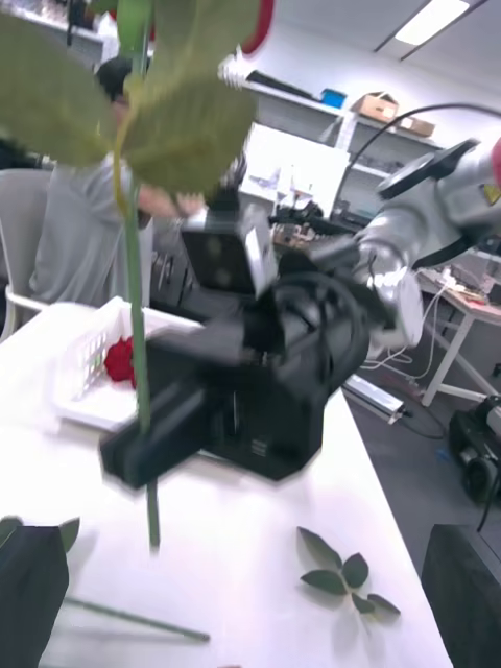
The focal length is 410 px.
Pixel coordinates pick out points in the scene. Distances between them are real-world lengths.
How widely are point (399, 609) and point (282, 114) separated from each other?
3238 millimetres

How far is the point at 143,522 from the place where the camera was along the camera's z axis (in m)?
0.513

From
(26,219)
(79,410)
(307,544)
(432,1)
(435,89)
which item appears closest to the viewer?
(307,544)

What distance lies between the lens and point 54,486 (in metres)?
0.524

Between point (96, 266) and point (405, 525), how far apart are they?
61.67 inches

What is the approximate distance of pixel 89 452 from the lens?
0.593 metres

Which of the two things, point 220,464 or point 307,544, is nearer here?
point 307,544

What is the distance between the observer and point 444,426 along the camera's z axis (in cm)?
253.4

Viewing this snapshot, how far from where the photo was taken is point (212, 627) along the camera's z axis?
0.421 m

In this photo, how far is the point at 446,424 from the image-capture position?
100.19 inches

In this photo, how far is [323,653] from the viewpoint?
426mm

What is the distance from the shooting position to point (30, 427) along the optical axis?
1.989 ft

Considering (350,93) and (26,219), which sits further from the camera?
(350,93)

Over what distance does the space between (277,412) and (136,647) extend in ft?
1.111

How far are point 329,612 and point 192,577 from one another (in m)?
0.164

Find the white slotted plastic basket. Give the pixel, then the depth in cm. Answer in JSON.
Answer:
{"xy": [72, 403], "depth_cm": 67.1}

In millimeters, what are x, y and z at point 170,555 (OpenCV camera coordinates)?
(-92, 263, 481)

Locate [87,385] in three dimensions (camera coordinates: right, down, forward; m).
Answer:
(-0.284, 0.091, 0.722)
